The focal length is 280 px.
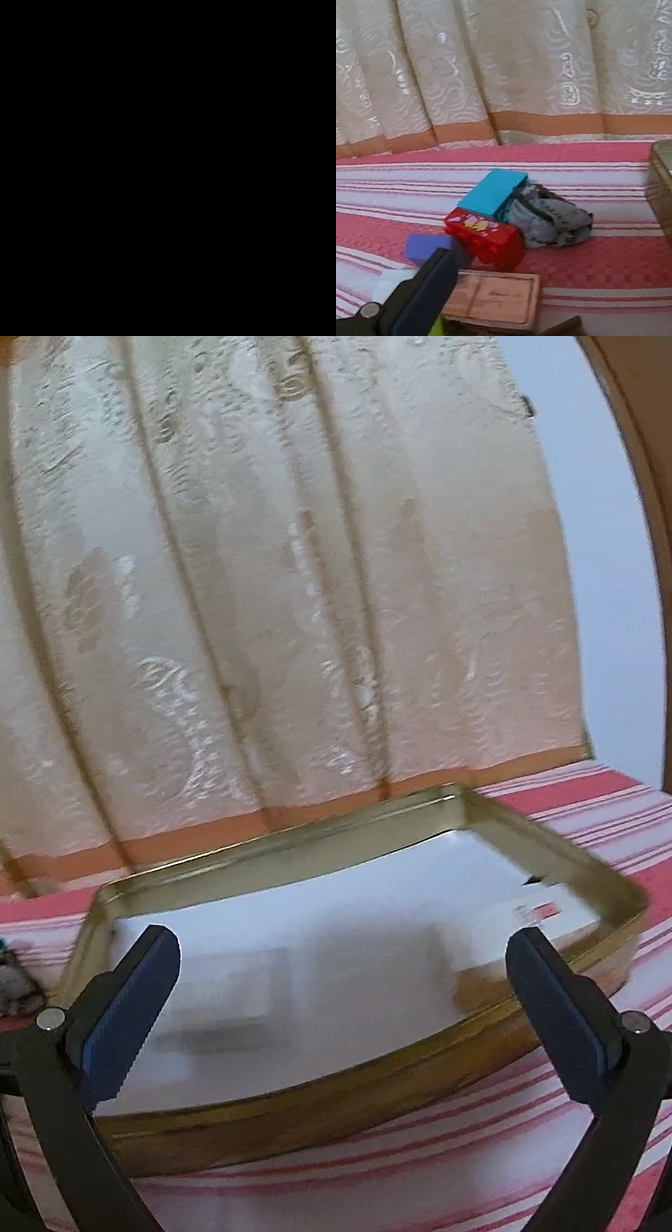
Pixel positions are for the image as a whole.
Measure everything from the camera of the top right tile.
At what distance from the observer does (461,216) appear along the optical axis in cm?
22.2

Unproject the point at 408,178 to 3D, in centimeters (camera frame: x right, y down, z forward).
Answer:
(-13.1, 1.3, 36.4)

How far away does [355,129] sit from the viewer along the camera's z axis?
1.462 feet

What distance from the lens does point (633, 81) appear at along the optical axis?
31.1 cm

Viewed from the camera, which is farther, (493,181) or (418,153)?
(418,153)

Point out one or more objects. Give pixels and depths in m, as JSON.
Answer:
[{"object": "ribbed red-and-white striped cover", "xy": [625, 270], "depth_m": 0.178}, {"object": "teal box", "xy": [491, 192], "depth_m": 0.243}, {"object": "soft crumpled grey cloth", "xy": [550, 217], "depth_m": 0.200}]

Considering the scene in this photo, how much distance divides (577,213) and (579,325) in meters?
0.09

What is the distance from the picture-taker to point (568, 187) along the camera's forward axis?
28.1 cm

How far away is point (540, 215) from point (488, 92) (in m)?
0.24

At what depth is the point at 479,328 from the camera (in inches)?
6.15

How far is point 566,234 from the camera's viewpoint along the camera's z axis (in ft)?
0.67

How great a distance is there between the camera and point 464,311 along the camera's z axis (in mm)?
161

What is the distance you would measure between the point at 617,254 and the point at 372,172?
36.9cm

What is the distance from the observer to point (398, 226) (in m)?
0.28

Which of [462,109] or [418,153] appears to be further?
[418,153]

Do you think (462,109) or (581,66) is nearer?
(581,66)

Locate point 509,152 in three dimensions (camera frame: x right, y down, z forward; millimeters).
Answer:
(7, -21, 372)

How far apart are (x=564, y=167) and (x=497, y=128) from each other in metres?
0.14
